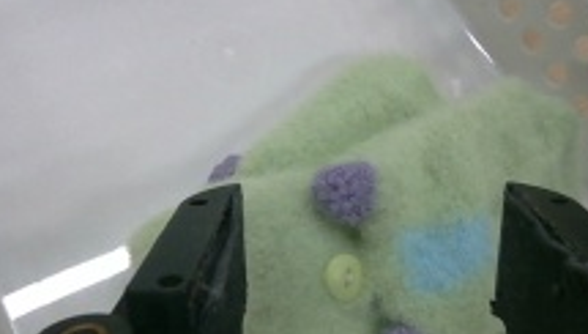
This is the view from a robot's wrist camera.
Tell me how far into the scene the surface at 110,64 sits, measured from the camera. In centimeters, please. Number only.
19.4
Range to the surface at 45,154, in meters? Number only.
0.178
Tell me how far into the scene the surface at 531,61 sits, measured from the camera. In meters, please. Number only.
0.218
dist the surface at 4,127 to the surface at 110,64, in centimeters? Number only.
3.7
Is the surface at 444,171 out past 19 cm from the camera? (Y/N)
N
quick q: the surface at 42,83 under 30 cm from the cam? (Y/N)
Y
